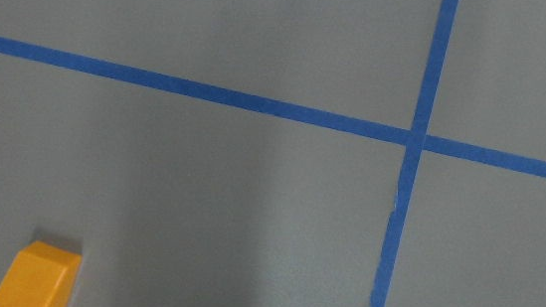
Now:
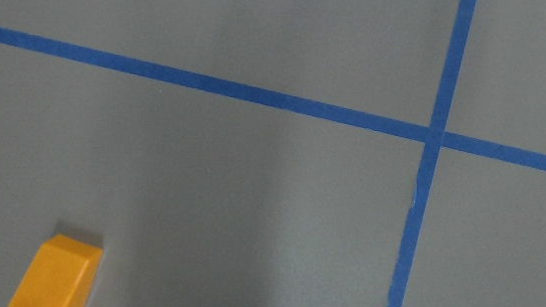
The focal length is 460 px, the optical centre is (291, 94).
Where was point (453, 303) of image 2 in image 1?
[435, 306]
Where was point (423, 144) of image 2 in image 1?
[404, 148]
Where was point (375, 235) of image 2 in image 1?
[357, 239]
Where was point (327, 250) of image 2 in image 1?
[309, 255]
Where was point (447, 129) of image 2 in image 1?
[428, 132]
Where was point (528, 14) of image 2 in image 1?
[510, 16]
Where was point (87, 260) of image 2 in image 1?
[65, 267]
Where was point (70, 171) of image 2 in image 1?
[48, 176]
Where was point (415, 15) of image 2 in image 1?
[396, 18]
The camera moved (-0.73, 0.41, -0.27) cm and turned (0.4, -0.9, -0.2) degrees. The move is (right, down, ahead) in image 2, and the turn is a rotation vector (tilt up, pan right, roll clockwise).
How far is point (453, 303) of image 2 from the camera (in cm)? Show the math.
Same point in image 1: (435, 306)
Lens distortion: small
Corrected for the turn = (435, 306) rotated by (-0.4, 0.9, 0.2) degrees = (443, 312)
Parallax in x = 443 - 453 = -10 px
Pixels from centre = 443 - 291 = 152 px
Depth = (focal length × move right - pixels from centre × move ahead) / parallax = (460 × (-0.73) - 152 × (-0.27)) / (-10) = (-335.8 - (-41.04)) / (-10) = -294.76 / (-10) = 29.5 cm
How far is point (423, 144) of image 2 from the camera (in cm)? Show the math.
Same point in image 1: (404, 148)
Lens distortion: small
Corrected for the turn = (404, 148) rotated by (-0.4, 0.9, 0.2) degrees = (412, 152)
Parallax in x = 412 - 423 = -11 px
Pixels from centre = 412 - 291 = 121 px
Depth = (focal length × move right - pixels from centre × move ahead) / parallax = (460 × (-0.73) - 121 × (-0.27)) / (-11) = (-335.8 - (-32.67)) / (-11) = -303.13 / (-11) = 27.6 cm
